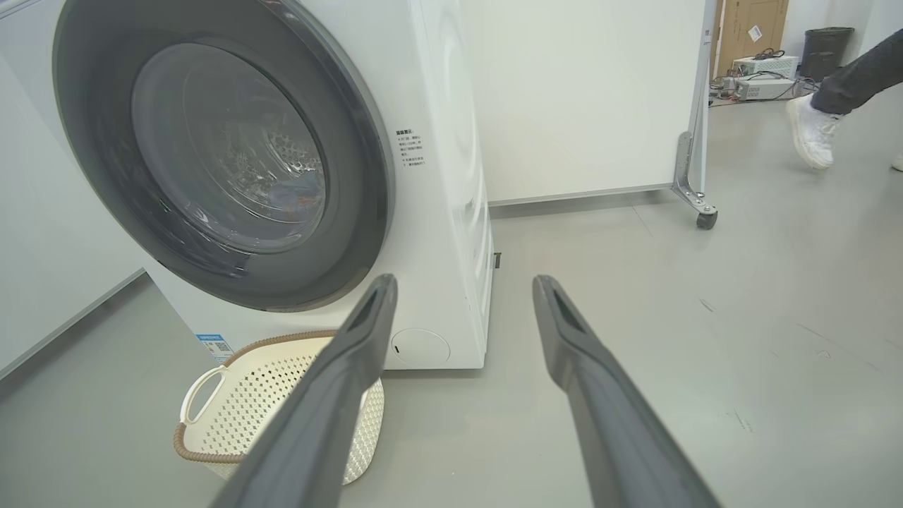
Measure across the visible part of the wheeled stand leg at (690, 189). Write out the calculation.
Real size ≈ 25.9 cm
Edge pixels: (677, 148), (704, 229)
Apparent size = √((704 − 677)² + (229 − 148)²) = 85 px
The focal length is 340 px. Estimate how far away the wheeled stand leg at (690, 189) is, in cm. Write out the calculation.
Distance = focal length × real size / apparent size = 340 × 25.9 / 85 = 103.6 cm
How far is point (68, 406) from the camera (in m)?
0.801
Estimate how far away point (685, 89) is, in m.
0.906
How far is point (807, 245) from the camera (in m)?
0.831
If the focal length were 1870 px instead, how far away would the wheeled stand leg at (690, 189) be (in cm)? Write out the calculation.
Distance = focal length × real size / apparent size = 1870 × 25.9 / 85 = 569.8 cm
